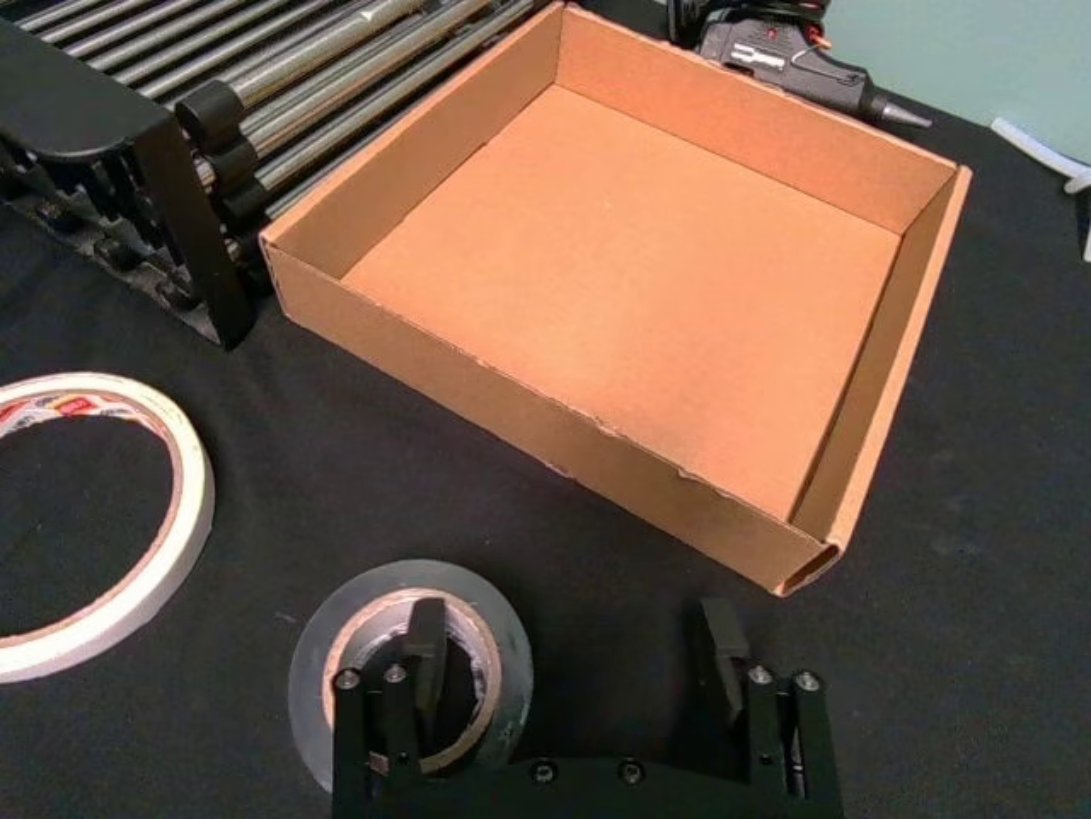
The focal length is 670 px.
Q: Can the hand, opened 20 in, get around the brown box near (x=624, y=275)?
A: yep
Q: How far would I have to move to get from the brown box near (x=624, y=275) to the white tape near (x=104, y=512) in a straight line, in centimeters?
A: 20.0 cm
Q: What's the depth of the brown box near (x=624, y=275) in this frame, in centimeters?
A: 27.5 cm
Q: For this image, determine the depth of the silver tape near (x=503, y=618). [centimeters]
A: 18.2 cm
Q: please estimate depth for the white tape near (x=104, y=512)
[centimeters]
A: 20.0 cm
